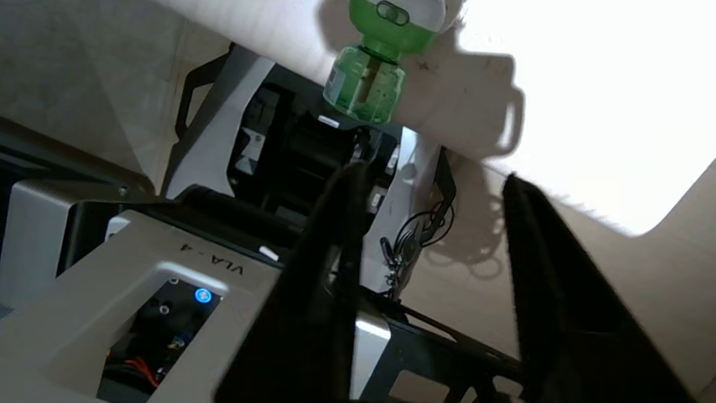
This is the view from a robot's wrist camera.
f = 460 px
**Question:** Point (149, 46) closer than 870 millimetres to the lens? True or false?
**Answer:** false

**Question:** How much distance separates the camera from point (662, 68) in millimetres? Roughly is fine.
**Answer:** 321 millimetres

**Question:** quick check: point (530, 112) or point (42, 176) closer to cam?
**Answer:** point (530, 112)

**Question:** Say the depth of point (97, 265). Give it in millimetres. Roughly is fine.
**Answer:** 372 millimetres

